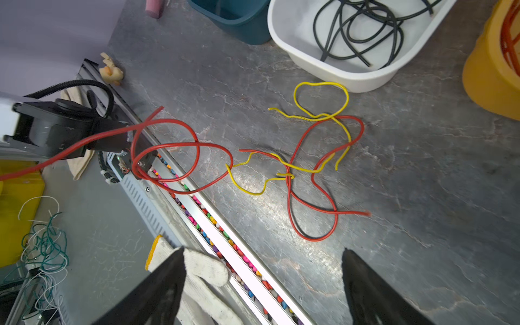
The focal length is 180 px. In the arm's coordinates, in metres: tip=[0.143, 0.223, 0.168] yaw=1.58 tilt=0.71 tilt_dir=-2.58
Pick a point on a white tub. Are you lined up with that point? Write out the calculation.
White tub: at (291, 15)
Where the gripper would land if it went straight down: (310, 211)
Error right in the image: about -0.012 m
Error up in the image: about 0.240 m
Image right, in the arm's axes = (cos(yaw), sin(yaw)) = (cos(1.58), sin(1.58)) = (-0.009, 1.000)
Image up, in the arm's axes = (-sin(yaw), cos(yaw)) = (-1.000, -0.009)
Move = error right * image right + error up * image up = -0.012 * (-0.009, 1.000) + 0.240 * (-1.000, -0.009) = (-0.240, -0.014) m
New position = tip + move = (0.143, 0.223) + (-0.240, -0.014) = (-0.097, 0.209) m
Distance to move = sqrt((-0.240)^2 + (-0.014)^2) = 0.240 m
Lined up (within 0.02 m)? 0.240 >= 0.02, so no
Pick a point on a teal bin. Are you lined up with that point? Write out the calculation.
Teal bin: at (250, 25)
Where the gripper would land if it went straight down: (310, 211)
Error right in the image: about -0.060 m
Error up in the image: about 0.225 m
Image right, in the arm's axes = (cos(yaw), sin(yaw)) = (cos(1.58), sin(1.58)) = (-0.009, 1.000)
Image up, in the arm's axes = (-sin(yaw), cos(yaw)) = (-1.000, -0.009)
Move = error right * image right + error up * image up = -0.060 * (-0.009, 1.000) + 0.225 * (-1.000, -0.009) = (-0.224, -0.062) m
New position = tip + move = (0.143, 0.223) + (-0.224, -0.062) = (-0.081, 0.161) m
Distance to move = sqrt((-0.224)^2 + (-0.062)^2) = 0.232 m
Lined up (within 0.02 m)? 0.232 >= 0.02, so no
